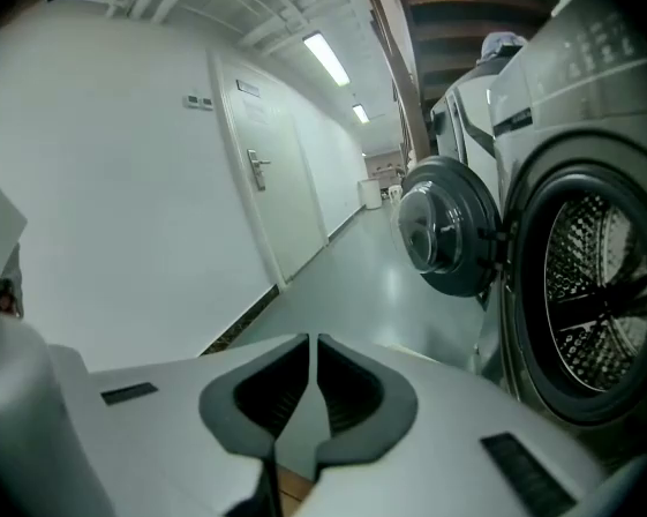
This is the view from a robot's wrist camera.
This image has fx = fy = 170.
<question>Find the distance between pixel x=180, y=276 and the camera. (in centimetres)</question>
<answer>71.7 cm</answer>
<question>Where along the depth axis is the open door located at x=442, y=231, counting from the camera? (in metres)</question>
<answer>0.441 m</answer>
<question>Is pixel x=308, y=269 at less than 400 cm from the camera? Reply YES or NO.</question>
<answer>YES</answer>
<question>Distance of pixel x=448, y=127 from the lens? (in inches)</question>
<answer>24.9 in</answer>
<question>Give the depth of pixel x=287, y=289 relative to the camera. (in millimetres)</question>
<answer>1429 mm</answer>
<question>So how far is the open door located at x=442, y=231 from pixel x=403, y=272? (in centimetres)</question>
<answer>83.8 cm</answer>
